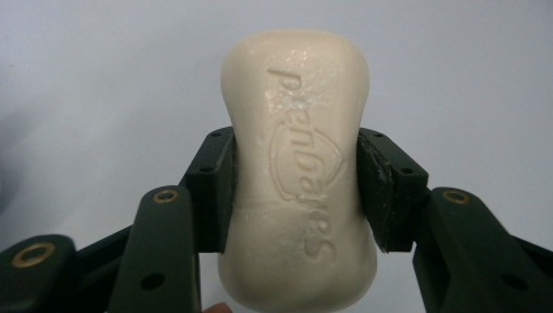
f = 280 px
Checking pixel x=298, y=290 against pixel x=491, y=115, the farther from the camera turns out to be pixel x=491, y=115.
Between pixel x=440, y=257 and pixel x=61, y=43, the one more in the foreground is pixel x=440, y=257.
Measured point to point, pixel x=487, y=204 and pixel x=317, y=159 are 0.167 m apart.
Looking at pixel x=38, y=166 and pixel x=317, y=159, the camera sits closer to pixel x=317, y=159.
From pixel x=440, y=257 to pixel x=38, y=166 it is 0.202 m.
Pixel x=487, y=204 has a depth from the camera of 0.183 m.
